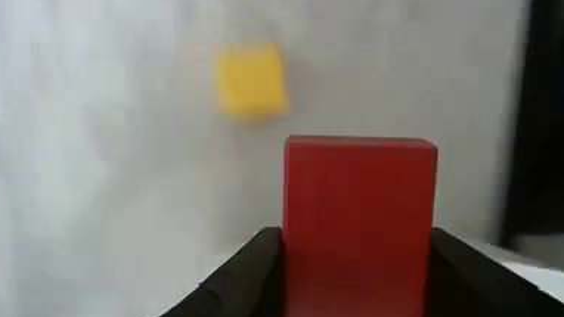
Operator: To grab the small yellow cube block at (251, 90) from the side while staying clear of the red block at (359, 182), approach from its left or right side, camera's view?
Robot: Left
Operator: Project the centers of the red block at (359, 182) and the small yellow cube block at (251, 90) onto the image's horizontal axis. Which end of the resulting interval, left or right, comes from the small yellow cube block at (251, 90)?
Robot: Left
